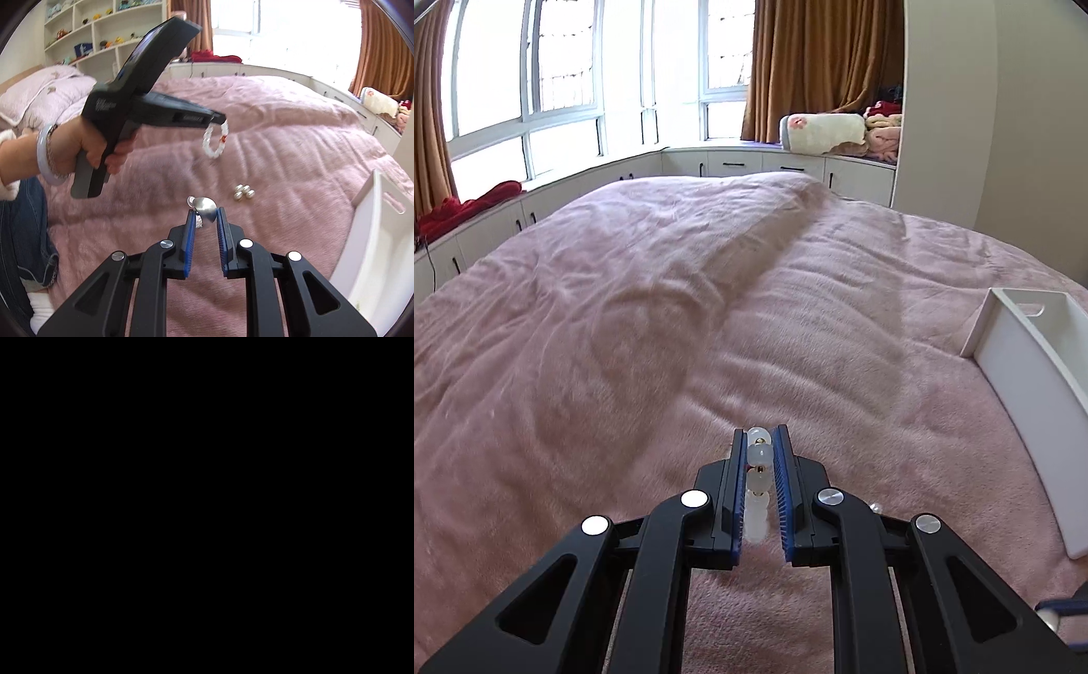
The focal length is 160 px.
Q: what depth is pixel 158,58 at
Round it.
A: 10 centimetres.
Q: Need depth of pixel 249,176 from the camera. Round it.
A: 28 centimetres.
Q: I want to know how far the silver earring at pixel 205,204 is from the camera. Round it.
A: 12 centimetres.
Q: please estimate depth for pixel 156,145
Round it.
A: 34 centimetres.
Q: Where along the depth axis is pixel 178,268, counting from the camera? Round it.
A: 6 centimetres.
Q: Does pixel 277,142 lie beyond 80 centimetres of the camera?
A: Nope.
